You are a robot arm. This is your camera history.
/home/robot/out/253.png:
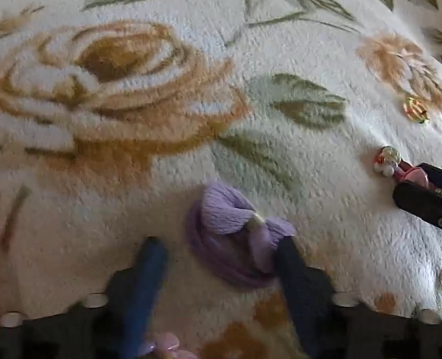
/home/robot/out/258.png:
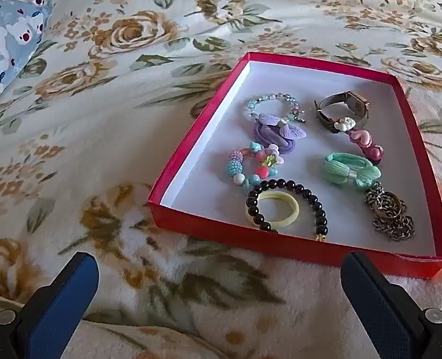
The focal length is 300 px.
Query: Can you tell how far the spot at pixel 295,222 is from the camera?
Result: About 21.4 centimetres
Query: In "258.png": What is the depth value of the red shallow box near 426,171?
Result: About 21.5 centimetres
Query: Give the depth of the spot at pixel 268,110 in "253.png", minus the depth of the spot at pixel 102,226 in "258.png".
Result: -8.1 centimetres
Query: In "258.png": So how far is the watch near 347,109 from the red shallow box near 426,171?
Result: About 13.4 centimetres
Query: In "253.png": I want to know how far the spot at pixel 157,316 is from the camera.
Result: About 9.8 centimetres
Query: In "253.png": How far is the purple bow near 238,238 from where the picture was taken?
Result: About 11.4 centimetres
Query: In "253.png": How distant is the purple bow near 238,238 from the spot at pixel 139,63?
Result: About 10.0 centimetres
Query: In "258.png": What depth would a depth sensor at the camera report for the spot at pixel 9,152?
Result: About 34.7 centimetres
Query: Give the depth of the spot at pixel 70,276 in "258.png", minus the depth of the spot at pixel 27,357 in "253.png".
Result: 2.9 centimetres
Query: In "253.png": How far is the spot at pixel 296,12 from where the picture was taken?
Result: About 20.8 centimetres
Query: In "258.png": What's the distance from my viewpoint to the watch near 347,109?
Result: About 32.0 centimetres
